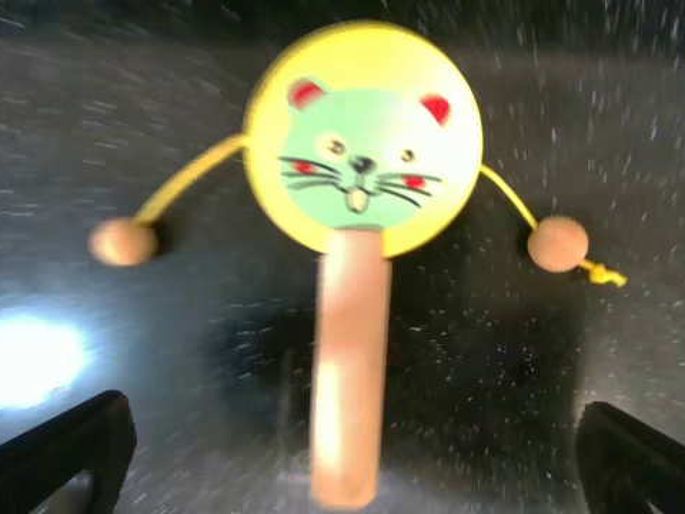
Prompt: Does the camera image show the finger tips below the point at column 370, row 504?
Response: No.

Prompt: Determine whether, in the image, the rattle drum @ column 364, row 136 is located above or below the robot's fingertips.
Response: Above.

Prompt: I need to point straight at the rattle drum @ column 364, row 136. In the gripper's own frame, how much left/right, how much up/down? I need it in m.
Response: Right 0.001 m, up 0.052 m.

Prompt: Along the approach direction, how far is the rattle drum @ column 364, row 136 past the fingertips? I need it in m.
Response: ~0.018 m.

